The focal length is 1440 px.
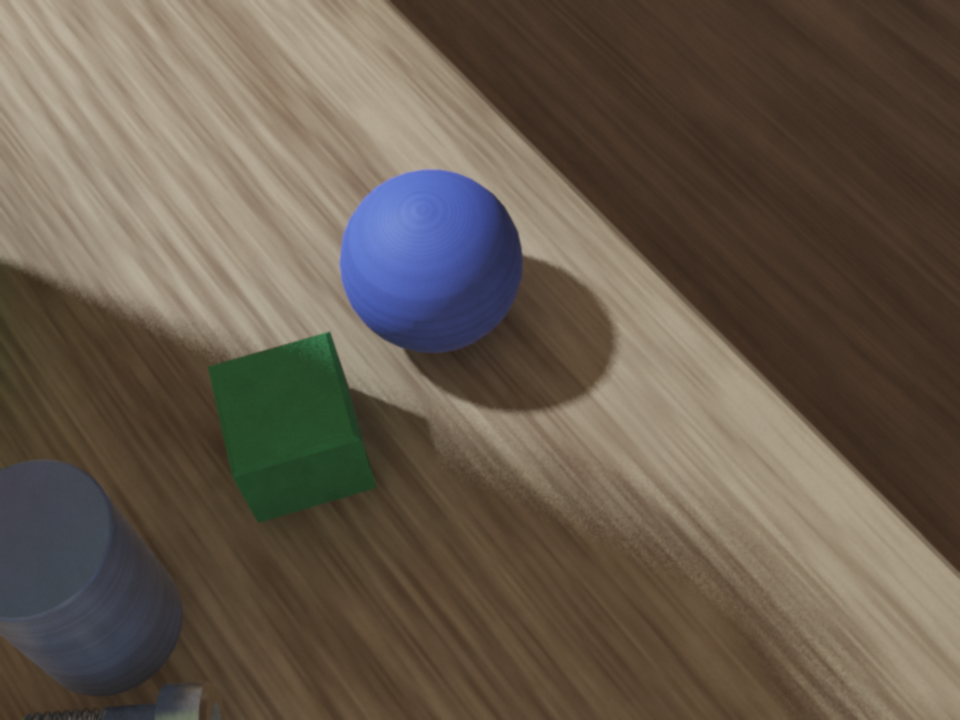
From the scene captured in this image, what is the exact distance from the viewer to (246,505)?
311 millimetres

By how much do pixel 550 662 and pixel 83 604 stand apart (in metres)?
0.09

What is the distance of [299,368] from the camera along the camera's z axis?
296 millimetres

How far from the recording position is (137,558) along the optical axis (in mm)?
270

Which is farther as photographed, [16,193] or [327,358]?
[16,193]

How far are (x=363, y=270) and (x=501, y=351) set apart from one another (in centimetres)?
4.2

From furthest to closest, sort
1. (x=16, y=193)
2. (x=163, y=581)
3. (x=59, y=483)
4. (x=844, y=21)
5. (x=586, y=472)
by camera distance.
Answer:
1. (x=844, y=21)
2. (x=16, y=193)
3. (x=586, y=472)
4. (x=163, y=581)
5. (x=59, y=483)

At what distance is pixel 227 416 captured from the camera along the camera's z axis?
11.48 inches

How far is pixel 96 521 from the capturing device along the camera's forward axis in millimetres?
257

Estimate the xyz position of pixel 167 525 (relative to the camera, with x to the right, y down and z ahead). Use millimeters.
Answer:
(-67, 36, 310)

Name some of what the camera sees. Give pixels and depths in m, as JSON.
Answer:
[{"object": "cube", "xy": [291, 427], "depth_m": 0.289}]

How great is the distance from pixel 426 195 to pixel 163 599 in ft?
0.32

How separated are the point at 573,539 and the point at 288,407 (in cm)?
6.6

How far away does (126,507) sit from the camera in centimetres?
31.3

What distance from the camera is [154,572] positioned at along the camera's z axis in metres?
0.28

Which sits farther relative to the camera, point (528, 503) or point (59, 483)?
point (528, 503)

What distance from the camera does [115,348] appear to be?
0.33 meters

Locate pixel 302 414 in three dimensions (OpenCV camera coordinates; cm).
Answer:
(-3.6, 1.1, 29.1)
